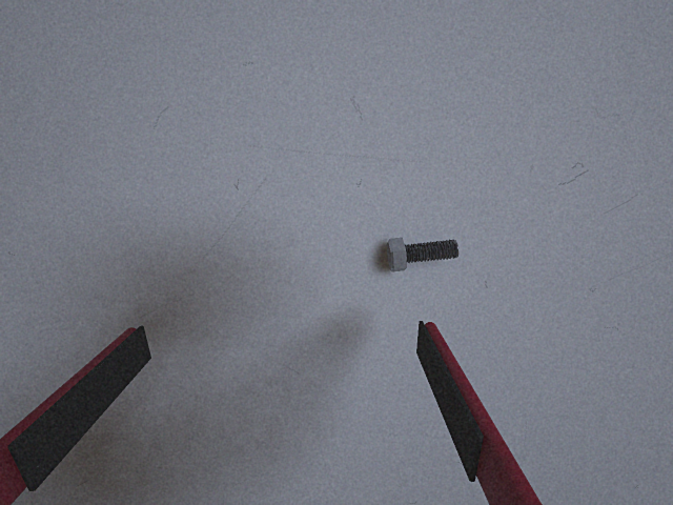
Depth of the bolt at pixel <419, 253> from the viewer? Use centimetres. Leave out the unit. 11.8
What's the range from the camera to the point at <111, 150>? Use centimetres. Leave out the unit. 11.7
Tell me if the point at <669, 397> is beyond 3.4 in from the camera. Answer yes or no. yes
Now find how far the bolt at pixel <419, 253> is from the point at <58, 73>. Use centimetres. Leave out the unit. 14.9
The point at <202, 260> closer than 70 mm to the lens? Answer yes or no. no
